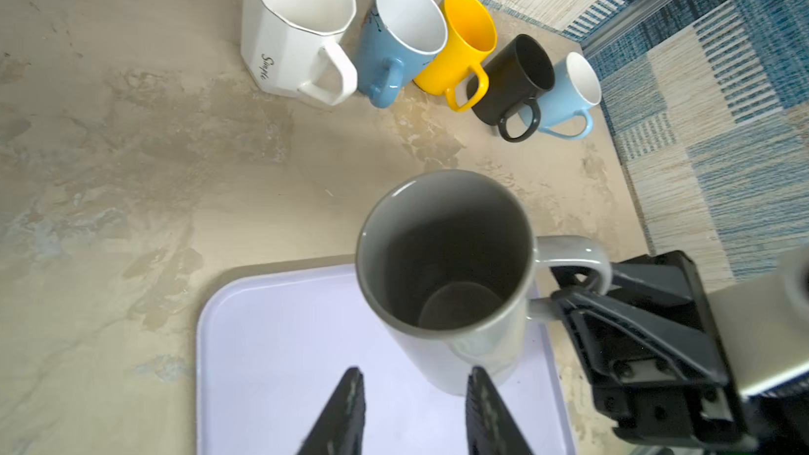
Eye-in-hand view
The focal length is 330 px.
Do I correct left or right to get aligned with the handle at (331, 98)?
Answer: Left!
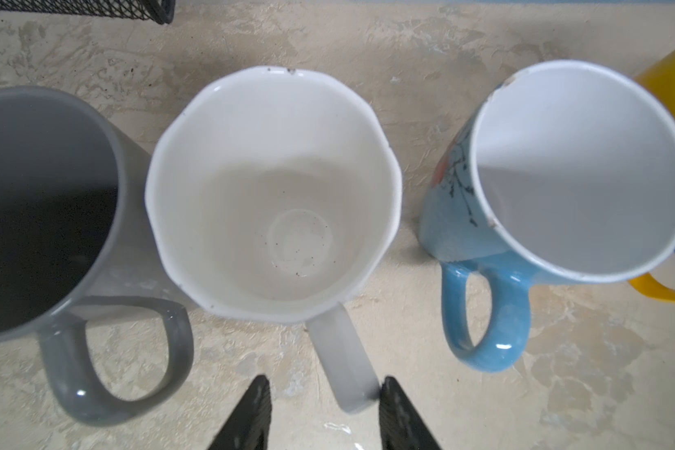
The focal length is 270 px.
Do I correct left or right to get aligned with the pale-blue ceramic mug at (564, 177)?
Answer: Right!
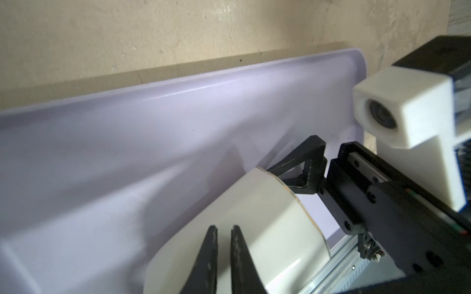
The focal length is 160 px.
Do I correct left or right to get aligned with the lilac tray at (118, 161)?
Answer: Left!
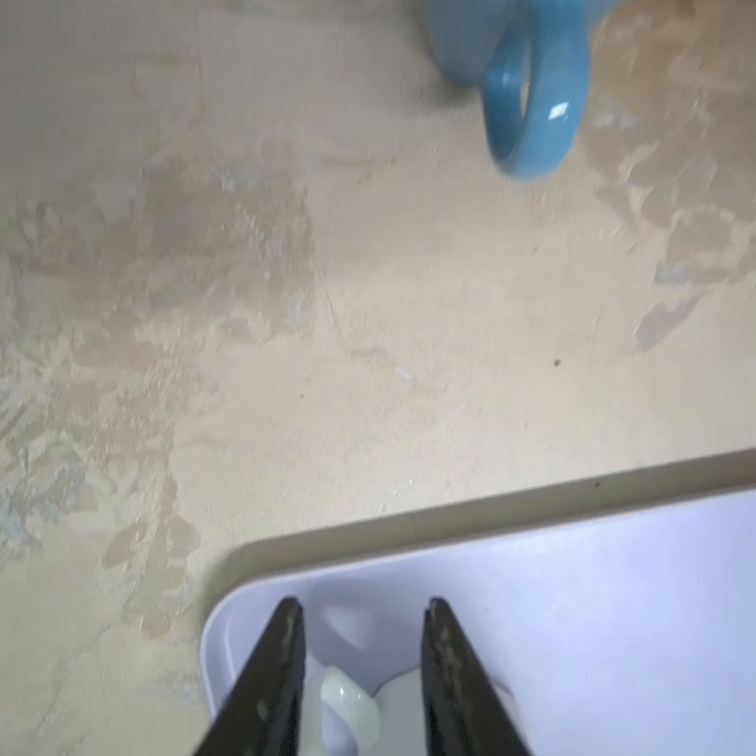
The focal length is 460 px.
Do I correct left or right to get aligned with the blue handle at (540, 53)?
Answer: Right!
